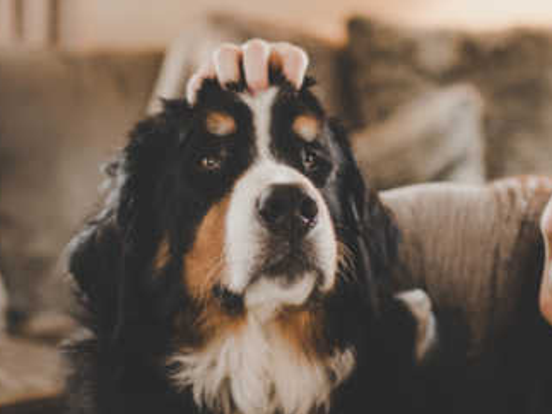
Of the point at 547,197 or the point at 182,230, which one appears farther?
the point at 547,197

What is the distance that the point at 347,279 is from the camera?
146 cm

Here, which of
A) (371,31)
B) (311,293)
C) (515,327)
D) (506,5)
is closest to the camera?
(311,293)

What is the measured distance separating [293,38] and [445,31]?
0.42 metres

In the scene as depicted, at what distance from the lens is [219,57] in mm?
1454

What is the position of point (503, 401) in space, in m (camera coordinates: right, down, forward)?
(0.31, 0.27, 1.58)

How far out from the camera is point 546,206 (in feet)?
5.65

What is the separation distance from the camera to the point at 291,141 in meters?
1.42

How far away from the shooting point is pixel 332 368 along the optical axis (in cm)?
144

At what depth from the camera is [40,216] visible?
2.55 meters

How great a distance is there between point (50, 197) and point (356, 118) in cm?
82

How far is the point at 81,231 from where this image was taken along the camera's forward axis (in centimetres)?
151

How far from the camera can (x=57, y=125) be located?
266cm

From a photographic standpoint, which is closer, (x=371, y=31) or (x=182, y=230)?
(x=182, y=230)

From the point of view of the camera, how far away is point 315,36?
2989mm

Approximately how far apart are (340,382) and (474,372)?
0.87 feet

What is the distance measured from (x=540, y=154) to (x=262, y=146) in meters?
1.61

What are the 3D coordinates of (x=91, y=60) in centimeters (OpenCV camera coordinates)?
(-46, -36, 284)

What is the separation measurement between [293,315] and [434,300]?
0.37m

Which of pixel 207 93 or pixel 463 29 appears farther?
pixel 463 29

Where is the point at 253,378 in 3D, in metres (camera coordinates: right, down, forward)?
(-0.03, 0.21, 1.40)

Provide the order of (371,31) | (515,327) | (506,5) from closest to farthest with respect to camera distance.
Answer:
(515,327) → (371,31) → (506,5)

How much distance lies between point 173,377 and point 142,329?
0.24 ft
